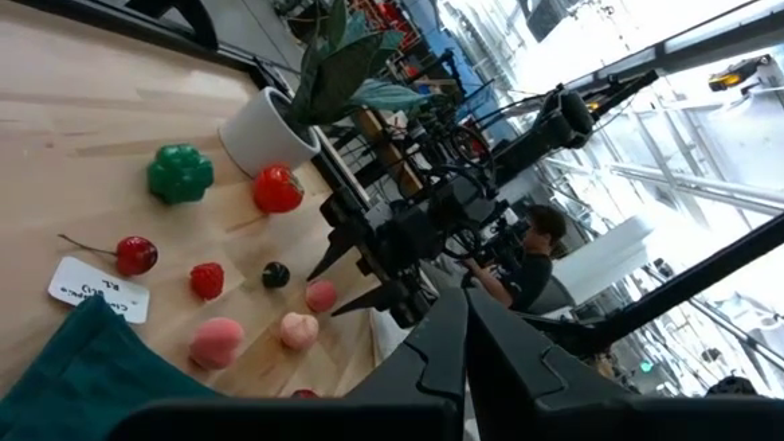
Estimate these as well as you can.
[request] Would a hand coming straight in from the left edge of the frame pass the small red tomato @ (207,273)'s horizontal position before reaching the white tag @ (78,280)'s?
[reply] no
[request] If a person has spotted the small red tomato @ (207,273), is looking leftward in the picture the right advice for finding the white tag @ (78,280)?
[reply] yes
